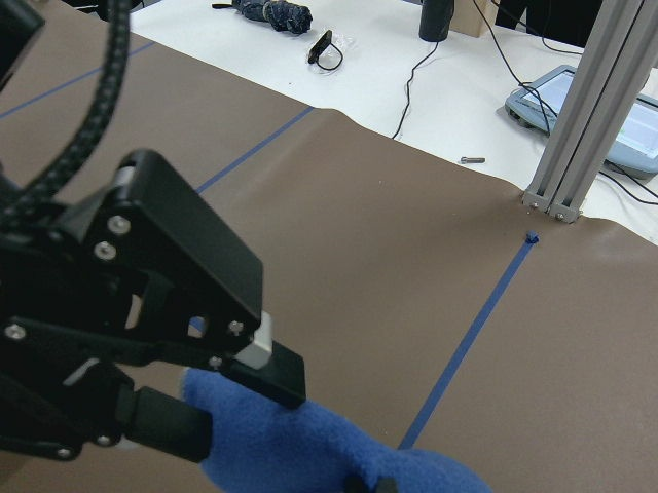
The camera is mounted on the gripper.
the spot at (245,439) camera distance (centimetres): 20
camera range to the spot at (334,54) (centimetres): 112
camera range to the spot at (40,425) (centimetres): 17
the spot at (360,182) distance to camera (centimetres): 66
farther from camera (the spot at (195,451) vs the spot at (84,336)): spot at (195,451)
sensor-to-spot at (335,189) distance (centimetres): 65
